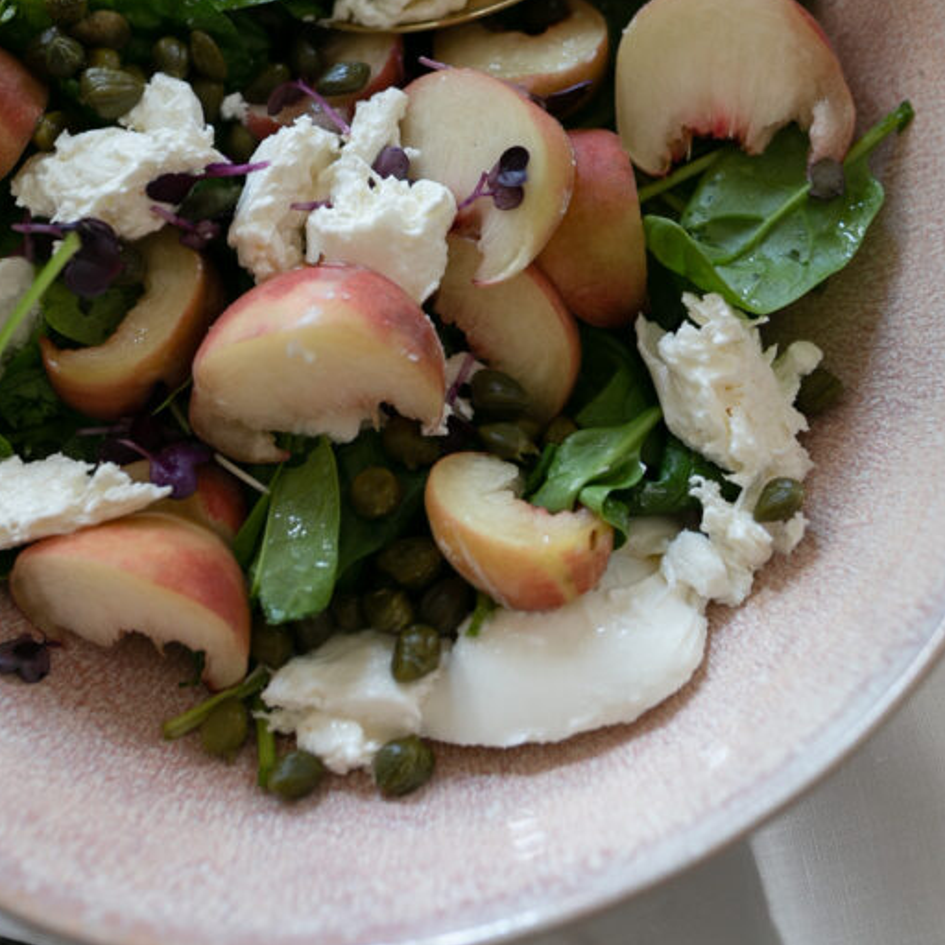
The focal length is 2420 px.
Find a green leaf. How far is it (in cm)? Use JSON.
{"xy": [301, 538], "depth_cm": 53.7}
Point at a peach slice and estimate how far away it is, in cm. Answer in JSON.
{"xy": [314, 362], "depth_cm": 52.8}
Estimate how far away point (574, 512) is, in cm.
54.1
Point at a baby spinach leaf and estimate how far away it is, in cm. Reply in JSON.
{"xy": [772, 222], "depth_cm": 57.0}
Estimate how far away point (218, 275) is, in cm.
57.1
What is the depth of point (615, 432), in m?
0.557
